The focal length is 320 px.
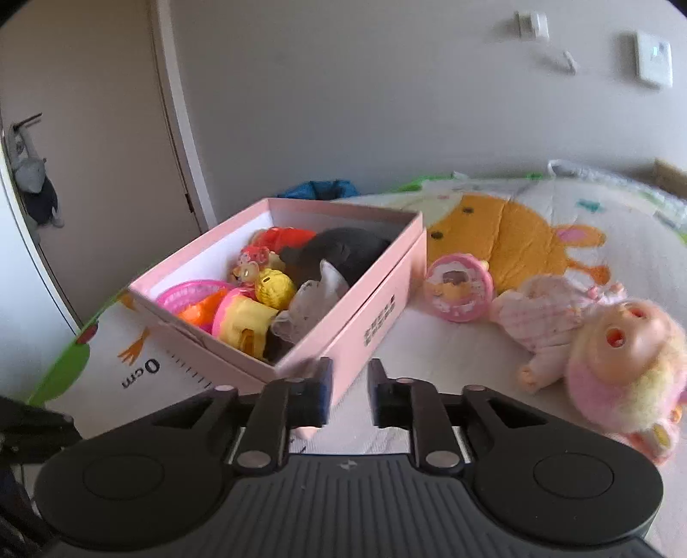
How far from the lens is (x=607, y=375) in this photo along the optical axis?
0.124 meters

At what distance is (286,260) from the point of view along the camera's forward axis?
0.268 metres

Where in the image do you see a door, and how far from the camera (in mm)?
(86, 172), 922 mm

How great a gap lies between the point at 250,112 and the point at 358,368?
1.265m

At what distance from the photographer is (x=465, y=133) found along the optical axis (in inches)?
33.62

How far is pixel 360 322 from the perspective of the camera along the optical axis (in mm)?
202

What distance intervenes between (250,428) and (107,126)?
1.526 meters

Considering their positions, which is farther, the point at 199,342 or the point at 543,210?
the point at 543,210

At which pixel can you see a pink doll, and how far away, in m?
[601,344], 0.134 m

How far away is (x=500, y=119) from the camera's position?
0.776 m

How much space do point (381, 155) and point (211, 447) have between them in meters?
1.090

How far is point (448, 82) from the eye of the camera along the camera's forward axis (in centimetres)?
77.9

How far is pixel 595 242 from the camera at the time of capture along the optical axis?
0.275 meters

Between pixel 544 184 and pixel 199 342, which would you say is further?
pixel 544 184

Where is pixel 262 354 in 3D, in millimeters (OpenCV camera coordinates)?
(-62, 42, 219)

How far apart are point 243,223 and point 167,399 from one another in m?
0.207

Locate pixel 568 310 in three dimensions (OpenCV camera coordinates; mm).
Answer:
(142, 11, 176)

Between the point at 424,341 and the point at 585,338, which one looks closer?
the point at 585,338

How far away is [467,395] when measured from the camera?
0.083m

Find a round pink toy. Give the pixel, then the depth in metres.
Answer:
(460, 292), 0.247 metres
